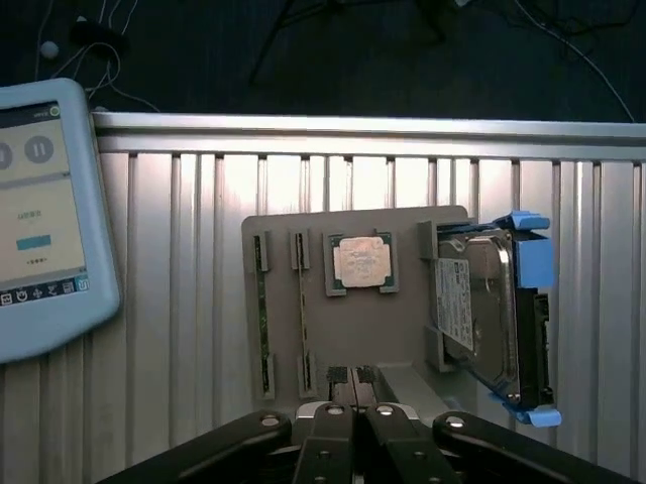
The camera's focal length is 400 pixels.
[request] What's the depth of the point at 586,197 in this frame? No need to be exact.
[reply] around 38cm
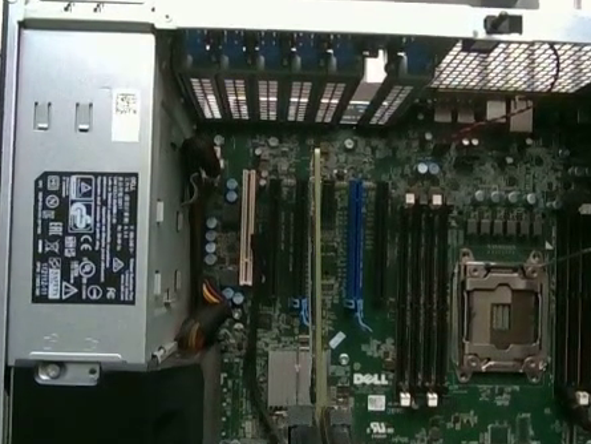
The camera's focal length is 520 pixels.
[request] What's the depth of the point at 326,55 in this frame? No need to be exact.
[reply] around 30cm
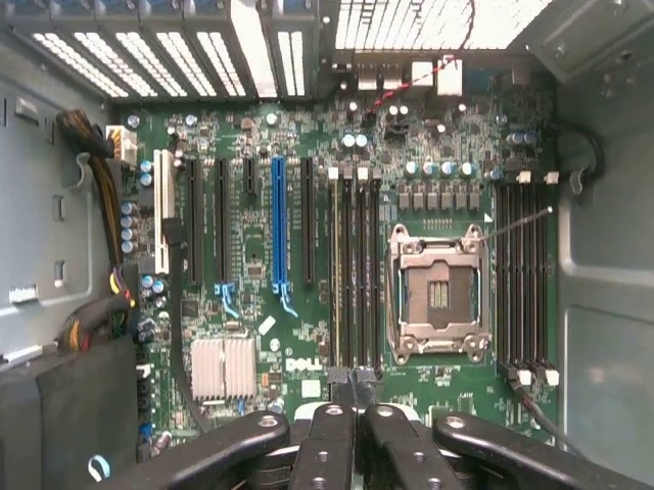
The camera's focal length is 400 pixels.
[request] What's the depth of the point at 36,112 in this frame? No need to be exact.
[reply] around 21cm
